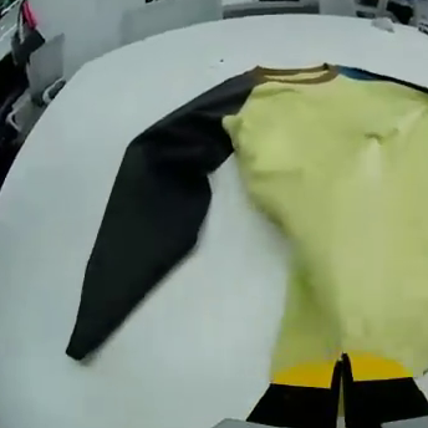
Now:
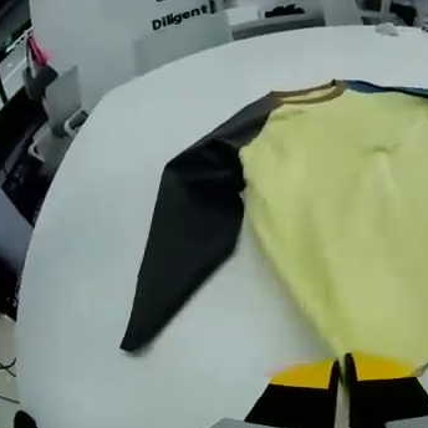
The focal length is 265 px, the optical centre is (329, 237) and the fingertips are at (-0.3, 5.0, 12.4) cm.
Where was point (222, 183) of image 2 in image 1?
[192, 160]
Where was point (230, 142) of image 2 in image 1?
[209, 114]
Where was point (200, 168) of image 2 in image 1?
[170, 142]
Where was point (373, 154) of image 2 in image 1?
[365, 142]
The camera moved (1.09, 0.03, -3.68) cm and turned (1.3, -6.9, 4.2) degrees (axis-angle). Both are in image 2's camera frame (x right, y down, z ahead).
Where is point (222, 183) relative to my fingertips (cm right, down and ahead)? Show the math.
In image 1: (192, 160)
Lens distortion: too large to triangulate
Estimated depth ≈ 26.5 cm
Right of the camera ≈ -11.6 cm
Down from the camera ≈ -5.8 cm
Offset = (right, down, depth) - fingertips = (-11.6, -5.8, 26.5) - (-0.3, 5.0, 12.4) = (-11.3, -10.8, 14.1) cm
Between the fingers? no
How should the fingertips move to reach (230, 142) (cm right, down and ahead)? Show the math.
In image 1: (209, 114)
Lens distortion: too large to triangulate
Estimated depth ≈ 29.5 cm
Right of the camera ≈ -12.1 cm
Down from the camera ≈ -11.7 cm
Offset = (right, down, depth) - fingertips = (-12.1, -11.7, 29.5) - (-0.3, 5.0, 12.4) = (-11.8, -16.7, 17.1) cm
Between the fingers? no
